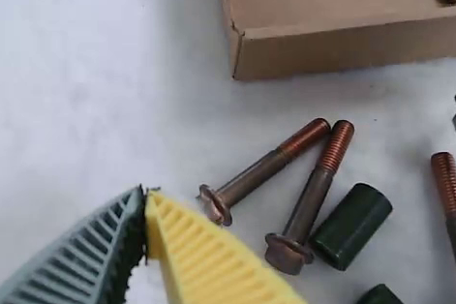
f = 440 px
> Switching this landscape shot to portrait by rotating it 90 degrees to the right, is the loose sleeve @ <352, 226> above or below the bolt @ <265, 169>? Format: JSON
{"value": "below"}
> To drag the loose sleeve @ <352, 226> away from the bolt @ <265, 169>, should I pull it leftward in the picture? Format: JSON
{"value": "no"}
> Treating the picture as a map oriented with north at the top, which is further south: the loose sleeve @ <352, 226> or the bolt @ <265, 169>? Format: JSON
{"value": "the loose sleeve"}
